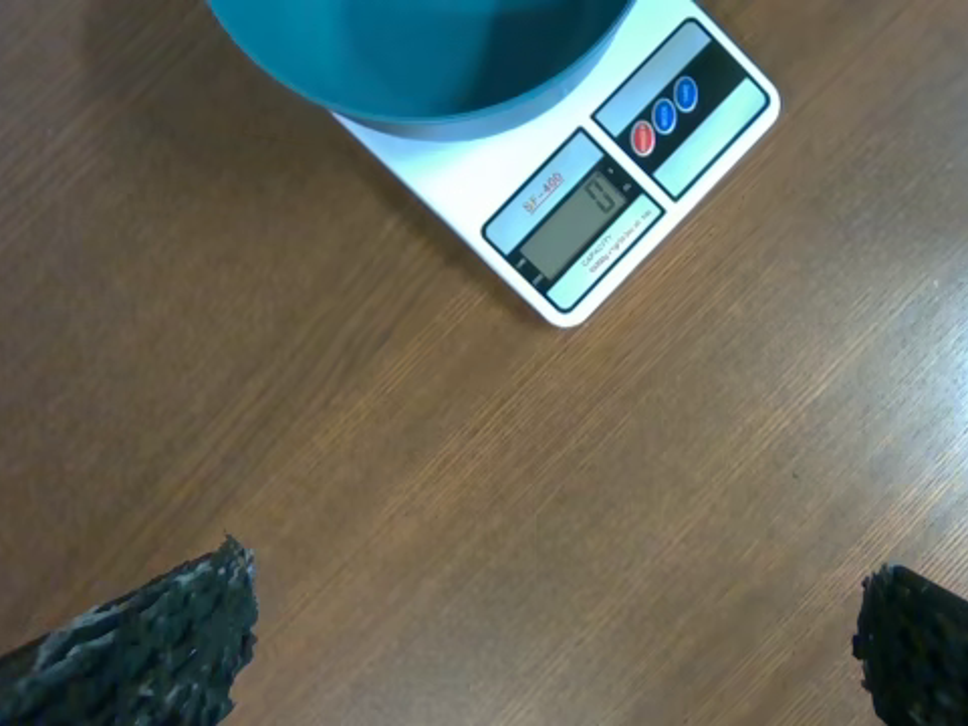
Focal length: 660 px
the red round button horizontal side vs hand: right
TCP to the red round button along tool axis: 0.246 m
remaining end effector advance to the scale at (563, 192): 0.233 m
